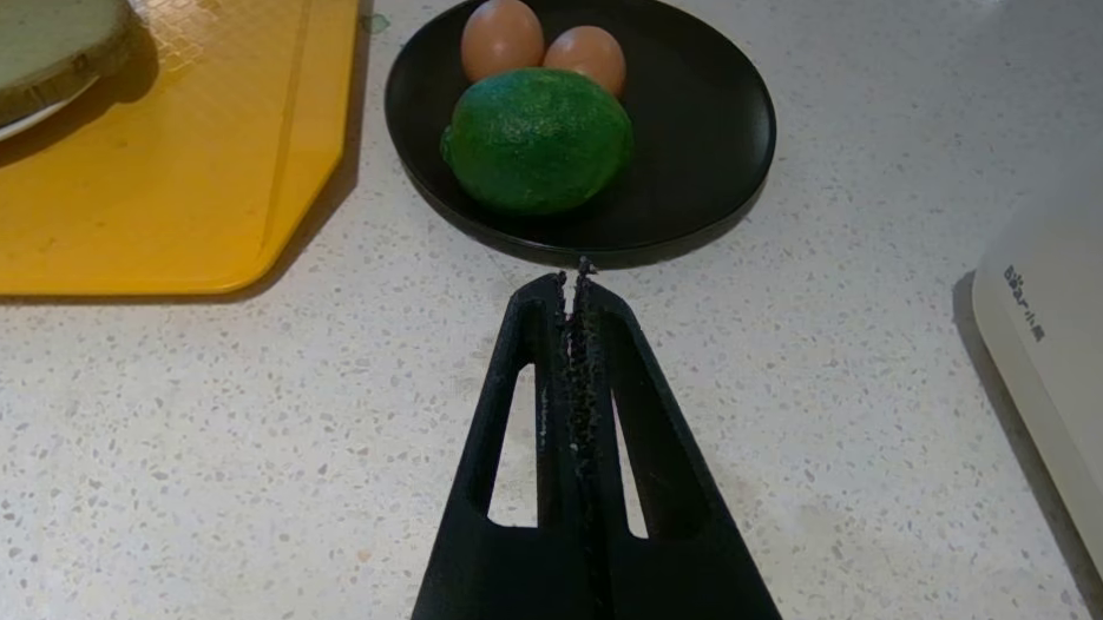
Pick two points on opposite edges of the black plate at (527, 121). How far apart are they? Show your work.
Actual size: about 19.8 cm
Opposite edges: (387, 121), (775, 121)
Apparent size = 775 - 387 = 388 px
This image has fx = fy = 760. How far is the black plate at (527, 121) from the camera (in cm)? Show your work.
Distance from the camera = focal length * actual size / apparent size = 760 * 19.8 / 388 = 38.8 cm
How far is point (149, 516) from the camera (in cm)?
28.6
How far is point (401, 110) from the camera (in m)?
0.388
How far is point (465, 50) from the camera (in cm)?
38.8
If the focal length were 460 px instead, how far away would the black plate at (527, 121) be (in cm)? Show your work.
Distance from the camera = focal length * actual size / apparent size = 460 * 19.8 / 388 = 23.5 cm
